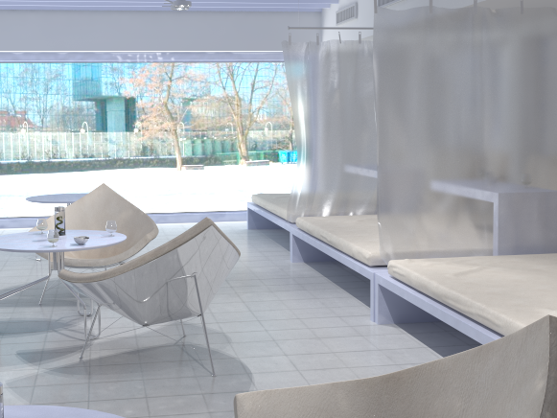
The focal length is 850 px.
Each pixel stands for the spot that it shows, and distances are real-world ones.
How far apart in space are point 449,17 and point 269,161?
689cm

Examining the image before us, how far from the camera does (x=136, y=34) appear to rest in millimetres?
9532

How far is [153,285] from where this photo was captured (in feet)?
13.2

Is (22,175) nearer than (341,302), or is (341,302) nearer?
(341,302)

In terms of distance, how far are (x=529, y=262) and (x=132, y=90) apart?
7.56 meters

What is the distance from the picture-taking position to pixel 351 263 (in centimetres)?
553

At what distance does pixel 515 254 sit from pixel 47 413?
381cm

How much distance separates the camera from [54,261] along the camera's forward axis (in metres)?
4.89

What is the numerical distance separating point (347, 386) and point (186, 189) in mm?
9376

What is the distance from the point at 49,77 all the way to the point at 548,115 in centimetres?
758

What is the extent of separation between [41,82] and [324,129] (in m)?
5.31

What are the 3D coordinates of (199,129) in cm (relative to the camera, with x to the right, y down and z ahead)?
(-108, -108, 1157)

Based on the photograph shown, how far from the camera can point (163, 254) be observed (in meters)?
3.95

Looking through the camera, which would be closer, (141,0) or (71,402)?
(71,402)

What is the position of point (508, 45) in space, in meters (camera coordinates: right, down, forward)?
(1.36, -0.97, 5.11)

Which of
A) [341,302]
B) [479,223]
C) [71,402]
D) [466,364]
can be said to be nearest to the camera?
[466,364]

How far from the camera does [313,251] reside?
725 cm

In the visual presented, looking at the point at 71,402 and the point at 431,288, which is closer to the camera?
the point at 71,402

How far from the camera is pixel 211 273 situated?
4221mm

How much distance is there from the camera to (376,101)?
4968mm

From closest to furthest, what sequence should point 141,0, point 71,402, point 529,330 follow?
point 529,330 → point 71,402 → point 141,0

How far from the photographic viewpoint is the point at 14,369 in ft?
13.6

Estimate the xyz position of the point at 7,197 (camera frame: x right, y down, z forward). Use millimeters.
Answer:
(-3606, -158, 11124)
